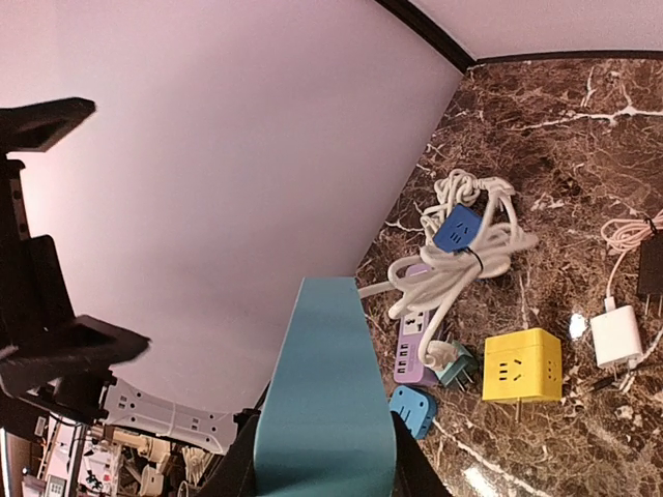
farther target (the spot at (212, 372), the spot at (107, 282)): the spot at (212, 372)
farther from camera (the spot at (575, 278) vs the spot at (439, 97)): the spot at (439, 97)
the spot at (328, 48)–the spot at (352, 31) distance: 5.8 centimetres
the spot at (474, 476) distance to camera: 29.1 centimetres
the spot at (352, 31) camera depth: 55.2 centimetres
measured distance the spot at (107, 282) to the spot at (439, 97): 72.6 centimetres
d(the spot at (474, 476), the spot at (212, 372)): 55.2 centimetres
